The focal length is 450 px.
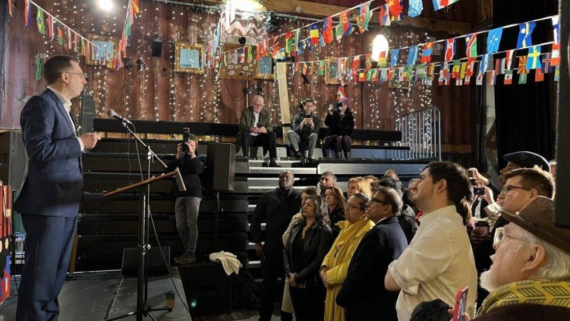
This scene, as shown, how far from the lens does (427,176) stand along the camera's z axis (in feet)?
7.63

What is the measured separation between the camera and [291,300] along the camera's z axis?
4363 millimetres

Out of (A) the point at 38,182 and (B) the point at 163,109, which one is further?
(B) the point at 163,109

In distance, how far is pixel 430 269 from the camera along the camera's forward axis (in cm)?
207

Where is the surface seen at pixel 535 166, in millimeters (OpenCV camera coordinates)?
(1799, 42, 3215)

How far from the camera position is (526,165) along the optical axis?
358 cm

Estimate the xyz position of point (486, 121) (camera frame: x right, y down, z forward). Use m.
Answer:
(5.64, -1.09, 12.51)

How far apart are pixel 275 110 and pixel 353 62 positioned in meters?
2.37

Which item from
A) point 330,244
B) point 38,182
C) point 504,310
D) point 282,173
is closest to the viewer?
point 504,310

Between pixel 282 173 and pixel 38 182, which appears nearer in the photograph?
pixel 38 182

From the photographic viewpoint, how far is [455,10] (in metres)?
12.9

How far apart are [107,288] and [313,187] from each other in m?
2.38

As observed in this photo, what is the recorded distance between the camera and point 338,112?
8.81m

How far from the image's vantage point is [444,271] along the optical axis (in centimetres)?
210

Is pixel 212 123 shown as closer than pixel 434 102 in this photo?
Yes

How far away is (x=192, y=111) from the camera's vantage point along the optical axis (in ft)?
35.5

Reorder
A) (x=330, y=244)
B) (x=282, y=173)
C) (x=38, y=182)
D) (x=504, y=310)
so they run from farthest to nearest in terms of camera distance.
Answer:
(x=282, y=173) → (x=330, y=244) → (x=38, y=182) → (x=504, y=310)

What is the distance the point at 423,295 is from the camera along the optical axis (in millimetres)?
2145

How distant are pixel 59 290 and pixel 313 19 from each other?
10234 millimetres

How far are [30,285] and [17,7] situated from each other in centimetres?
888

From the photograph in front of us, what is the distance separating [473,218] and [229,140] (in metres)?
7.22

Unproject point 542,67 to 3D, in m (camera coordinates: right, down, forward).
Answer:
(4.61, -1.66, 7.99)

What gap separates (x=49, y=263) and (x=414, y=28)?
474 inches
